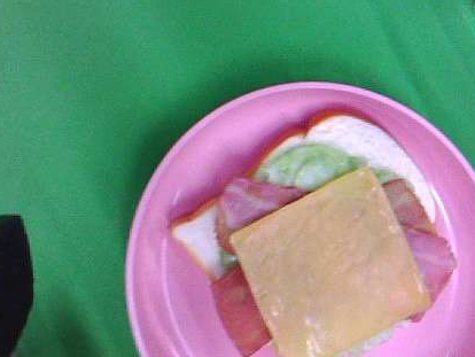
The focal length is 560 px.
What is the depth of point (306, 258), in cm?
30.0
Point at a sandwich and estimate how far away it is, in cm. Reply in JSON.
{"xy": [320, 250], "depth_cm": 30.1}
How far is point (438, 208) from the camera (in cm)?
33.0
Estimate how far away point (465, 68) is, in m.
0.362
